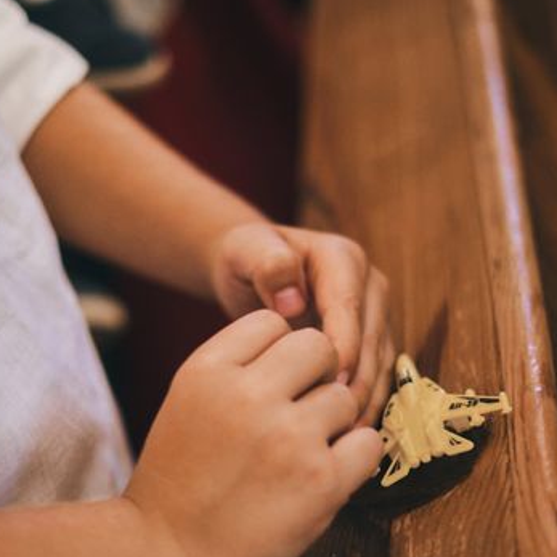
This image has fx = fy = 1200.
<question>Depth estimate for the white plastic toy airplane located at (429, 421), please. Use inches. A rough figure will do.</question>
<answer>15 in</answer>
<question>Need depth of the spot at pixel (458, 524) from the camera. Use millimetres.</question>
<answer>370 mm</answer>
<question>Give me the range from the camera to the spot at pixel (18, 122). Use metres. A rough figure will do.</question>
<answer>0.52 m</answer>
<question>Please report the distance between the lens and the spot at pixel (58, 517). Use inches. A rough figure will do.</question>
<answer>14 in</answer>
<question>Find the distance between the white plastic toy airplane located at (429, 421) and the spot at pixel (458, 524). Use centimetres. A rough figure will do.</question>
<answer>4 cm</answer>
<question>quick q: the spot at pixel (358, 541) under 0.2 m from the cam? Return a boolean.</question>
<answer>false</answer>
